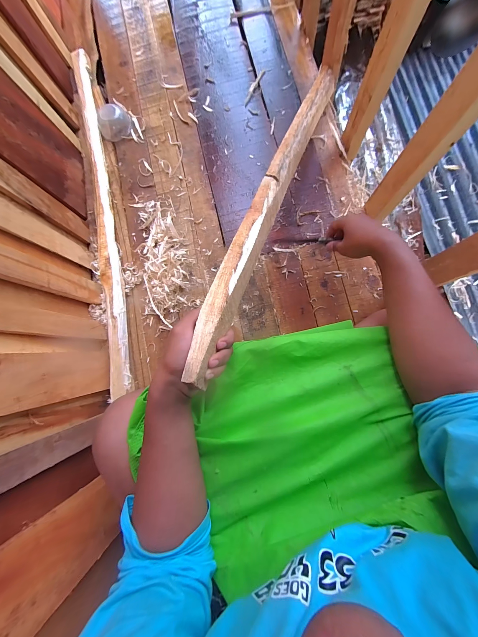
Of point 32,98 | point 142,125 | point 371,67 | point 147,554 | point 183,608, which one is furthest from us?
point 142,125

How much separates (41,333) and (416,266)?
2.059 feet

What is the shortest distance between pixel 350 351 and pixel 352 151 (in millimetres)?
523

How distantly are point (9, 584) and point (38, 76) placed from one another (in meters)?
0.99

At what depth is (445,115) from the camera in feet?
1.10

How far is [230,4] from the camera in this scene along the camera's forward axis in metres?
0.70

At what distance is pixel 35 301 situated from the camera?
0.45 m

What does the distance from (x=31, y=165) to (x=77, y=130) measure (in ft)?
0.96

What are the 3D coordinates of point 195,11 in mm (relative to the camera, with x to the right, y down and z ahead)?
(-133, -937, 720)

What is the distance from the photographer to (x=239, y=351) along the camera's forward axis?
36.0 cm

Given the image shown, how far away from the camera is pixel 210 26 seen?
0.70 m

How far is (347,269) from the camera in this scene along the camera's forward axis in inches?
22.20

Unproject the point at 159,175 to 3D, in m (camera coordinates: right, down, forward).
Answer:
(-0.218, -0.392, 0.646)

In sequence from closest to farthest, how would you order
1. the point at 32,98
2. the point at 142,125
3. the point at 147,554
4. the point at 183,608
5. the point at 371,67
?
the point at 183,608, the point at 147,554, the point at 371,67, the point at 32,98, the point at 142,125

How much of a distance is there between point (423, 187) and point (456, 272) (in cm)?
97.4

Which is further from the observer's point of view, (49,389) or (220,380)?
(49,389)

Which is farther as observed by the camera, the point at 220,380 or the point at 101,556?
the point at 101,556

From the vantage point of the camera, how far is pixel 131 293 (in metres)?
0.60

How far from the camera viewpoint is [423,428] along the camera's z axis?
286 mm

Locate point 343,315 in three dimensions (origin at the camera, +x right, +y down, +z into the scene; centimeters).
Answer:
(24.3, -0.7, 55.1)

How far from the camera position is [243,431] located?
0.35 metres

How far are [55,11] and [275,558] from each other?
1.47 m

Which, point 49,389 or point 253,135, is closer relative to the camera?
point 49,389
